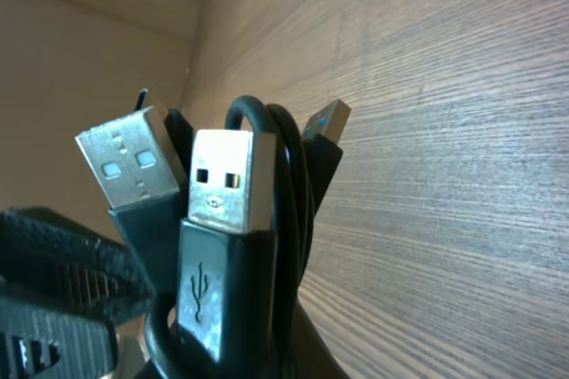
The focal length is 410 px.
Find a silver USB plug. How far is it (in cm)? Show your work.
Pixel: (231, 181)
Endpoints: (228, 230), (235, 131)
Size in the image = sqrt((235 - 228)^2 + (230 - 131)^2) = 99 px
Actual size ≈ 1.9 cm
Depth = focal length * actual size / size in the image = 410 * 1.9 / 99 = 7.9 cm
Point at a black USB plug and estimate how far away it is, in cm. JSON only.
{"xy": [228, 241], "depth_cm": 7.0}
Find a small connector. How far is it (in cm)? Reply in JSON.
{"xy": [328, 121], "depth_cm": 12.2}
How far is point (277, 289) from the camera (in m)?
0.080
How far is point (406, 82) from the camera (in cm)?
26.2
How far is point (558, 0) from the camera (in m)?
0.181
